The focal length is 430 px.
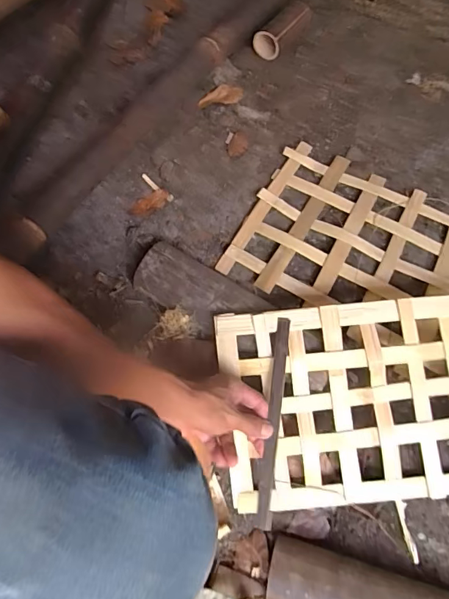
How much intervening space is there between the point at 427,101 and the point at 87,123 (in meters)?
0.623

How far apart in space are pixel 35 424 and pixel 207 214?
481mm

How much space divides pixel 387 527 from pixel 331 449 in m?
0.106

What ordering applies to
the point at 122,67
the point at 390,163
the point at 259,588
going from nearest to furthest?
the point at 259,588
the point at 390,163
the point at 122,67

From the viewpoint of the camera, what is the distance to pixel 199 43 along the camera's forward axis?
0.691m

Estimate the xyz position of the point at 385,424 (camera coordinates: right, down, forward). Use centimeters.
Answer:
(19.2, 13.9, 54.0)

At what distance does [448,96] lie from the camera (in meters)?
0.734

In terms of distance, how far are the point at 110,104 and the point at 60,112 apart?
93 mm

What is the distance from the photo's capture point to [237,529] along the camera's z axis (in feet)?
1.816

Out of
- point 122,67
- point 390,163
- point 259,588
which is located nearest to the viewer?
point 259,588

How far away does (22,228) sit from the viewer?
55.5cm

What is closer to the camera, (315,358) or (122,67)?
(315,358)

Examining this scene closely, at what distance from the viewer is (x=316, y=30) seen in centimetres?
76.8

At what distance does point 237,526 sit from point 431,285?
0.398 meters

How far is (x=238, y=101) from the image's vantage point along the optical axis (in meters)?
0.723

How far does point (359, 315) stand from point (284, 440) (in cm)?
17.7

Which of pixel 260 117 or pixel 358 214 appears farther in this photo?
pixel 260 117

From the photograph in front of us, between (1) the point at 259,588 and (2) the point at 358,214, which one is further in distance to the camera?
(2) the point at 358,214

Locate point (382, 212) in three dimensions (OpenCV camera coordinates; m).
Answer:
(0.247, -0.144, 0.655)

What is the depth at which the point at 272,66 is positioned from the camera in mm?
762

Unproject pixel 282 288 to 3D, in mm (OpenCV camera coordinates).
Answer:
(84, -24, 620)

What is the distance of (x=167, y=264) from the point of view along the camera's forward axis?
1.939ft

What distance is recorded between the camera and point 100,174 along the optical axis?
0.611m
